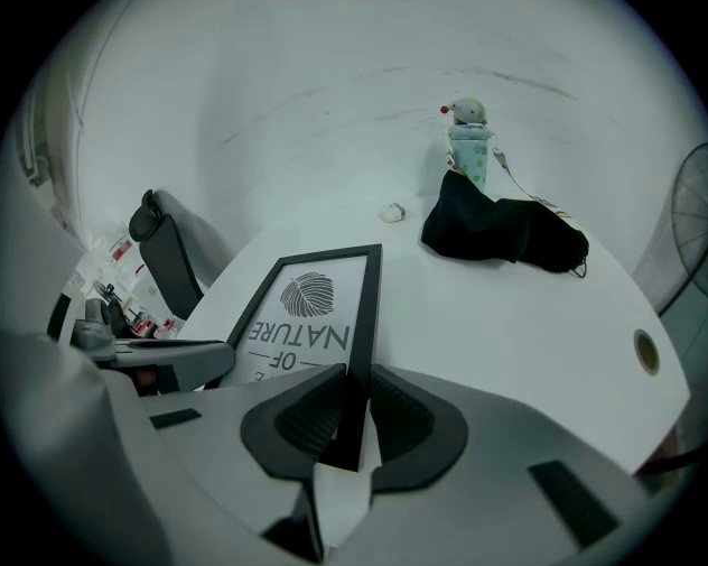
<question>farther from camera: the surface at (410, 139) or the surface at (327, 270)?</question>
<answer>The surface at (410, 139)</answer>
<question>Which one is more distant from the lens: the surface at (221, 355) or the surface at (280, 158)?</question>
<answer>The surface at (280, 158)</answer>
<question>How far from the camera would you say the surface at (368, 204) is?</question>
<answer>44.4 cm</answer>
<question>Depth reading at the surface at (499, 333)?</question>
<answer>14.2 cm</answer>
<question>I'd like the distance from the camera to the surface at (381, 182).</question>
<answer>41.9 cm</answer>
